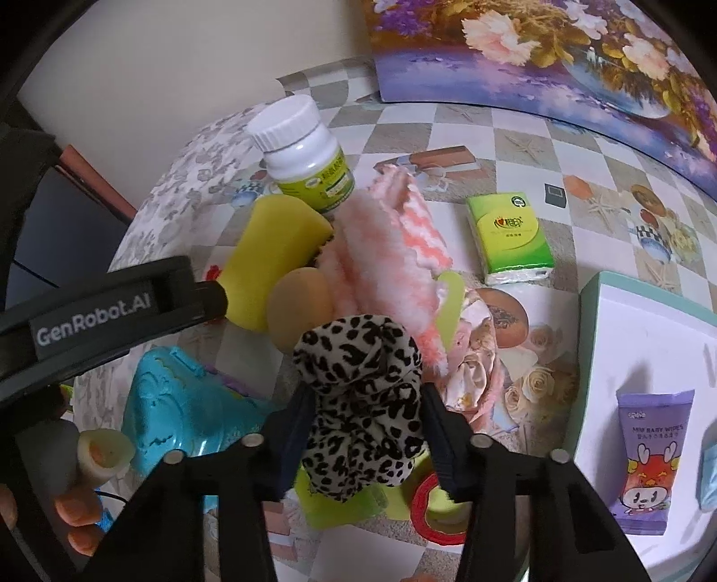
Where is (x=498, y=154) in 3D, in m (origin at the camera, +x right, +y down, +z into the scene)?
(0.130, -0.154, 0.207)

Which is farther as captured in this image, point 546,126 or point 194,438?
point 546,126

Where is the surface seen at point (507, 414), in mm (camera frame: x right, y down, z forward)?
(87, 60, 143)

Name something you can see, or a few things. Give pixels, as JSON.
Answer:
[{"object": "floral painting", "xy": [560, 54]}]

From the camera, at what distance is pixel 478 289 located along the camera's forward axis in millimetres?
174

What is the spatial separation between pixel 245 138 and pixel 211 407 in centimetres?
42.9

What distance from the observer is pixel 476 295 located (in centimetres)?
15.7

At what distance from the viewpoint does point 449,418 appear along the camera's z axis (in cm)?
8.8

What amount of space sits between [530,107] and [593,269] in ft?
0.72

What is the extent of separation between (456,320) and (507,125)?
25.2cm

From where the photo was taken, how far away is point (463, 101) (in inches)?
9.57

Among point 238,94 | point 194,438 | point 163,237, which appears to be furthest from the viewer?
point 238,94

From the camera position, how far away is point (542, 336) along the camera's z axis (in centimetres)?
15.2

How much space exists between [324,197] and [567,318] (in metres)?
0.20

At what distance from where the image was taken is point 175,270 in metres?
0.06

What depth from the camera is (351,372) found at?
10.0 centimetres

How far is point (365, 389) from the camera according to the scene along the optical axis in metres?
0.10

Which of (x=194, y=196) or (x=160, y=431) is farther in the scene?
(x=194, y=196)
